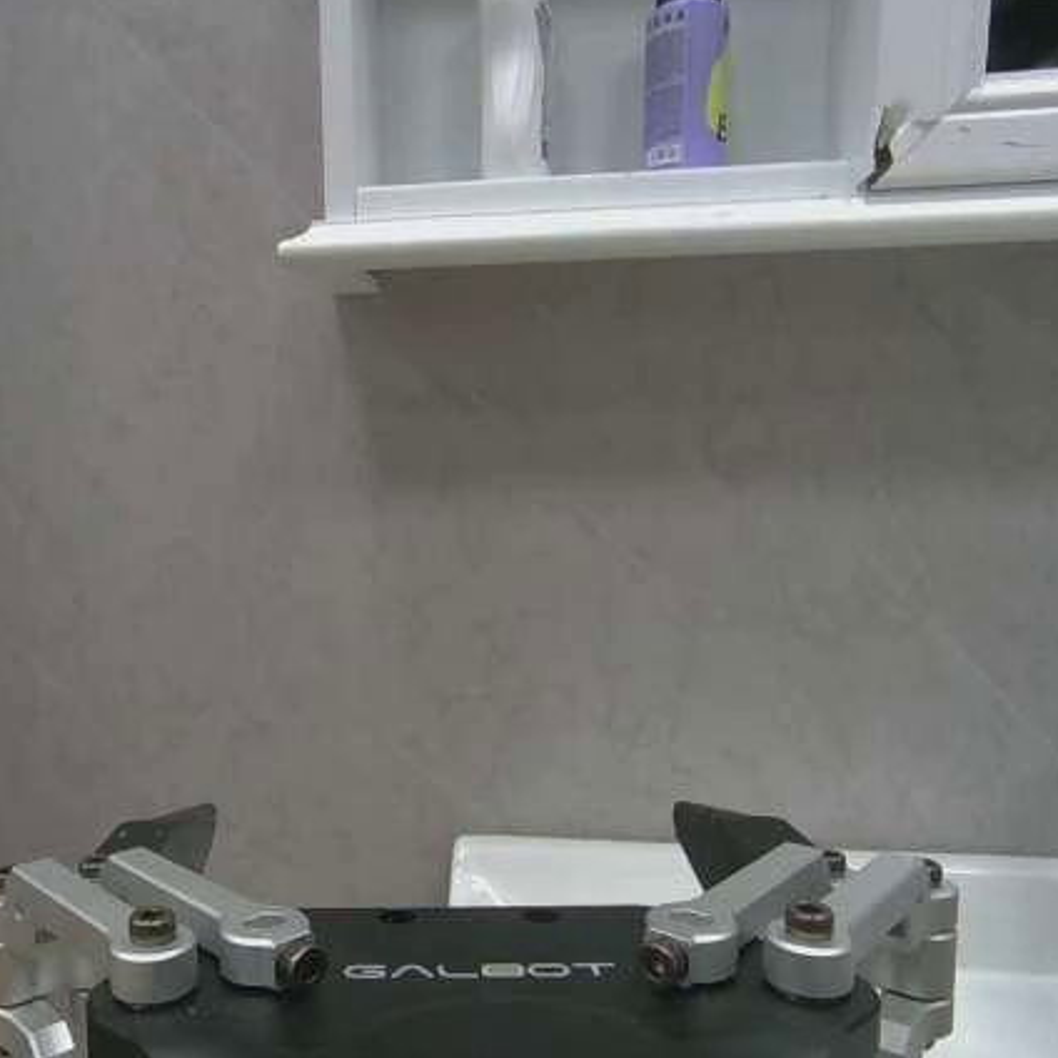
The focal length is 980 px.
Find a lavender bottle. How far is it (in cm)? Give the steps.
Location: (687, 28)
Opposite edges: (647, 77), (729, 77)
Size in pixels = 729 − 647 = 82 px
True size ≈ 4.3 cm
Distance = focal length × true size ÷ size in pixels = 980 × 4.3 ÷ 82 = 51.4 cm
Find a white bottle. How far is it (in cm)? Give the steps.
Location: (505, 96)
Opposite edges: (482, 81), (547, 79)
Size in pixels = √((547 − 482)² + (81 − 79)²) = 65 px
True size ≈ 3.5 cm
Distance = focal length × true size ÷ size in pixels = 980 × 3.5 ÷ 65 = 52.8 cm
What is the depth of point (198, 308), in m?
0.651
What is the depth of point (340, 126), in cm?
52.6
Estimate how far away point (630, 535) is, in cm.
63.0
